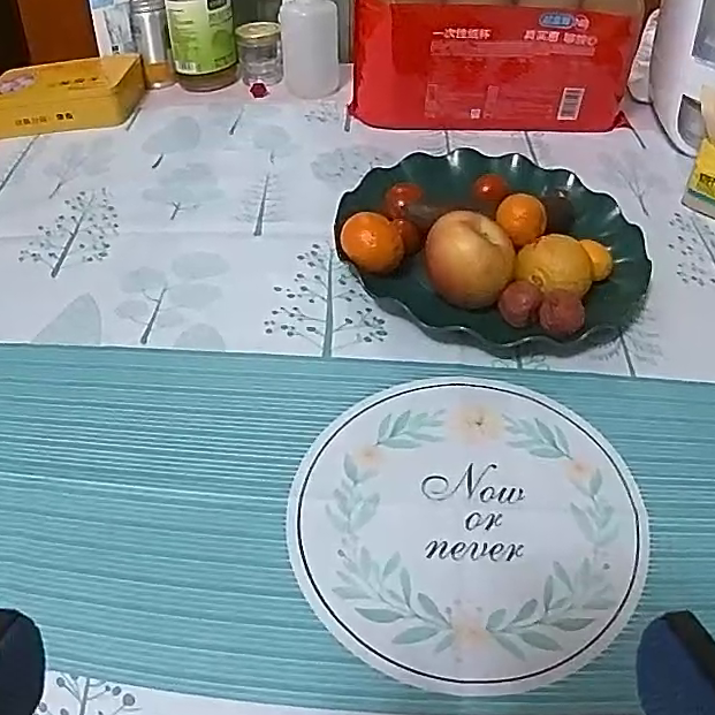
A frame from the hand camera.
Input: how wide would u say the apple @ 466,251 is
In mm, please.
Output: 62
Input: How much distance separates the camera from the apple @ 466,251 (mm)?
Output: 443
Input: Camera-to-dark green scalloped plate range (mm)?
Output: 575
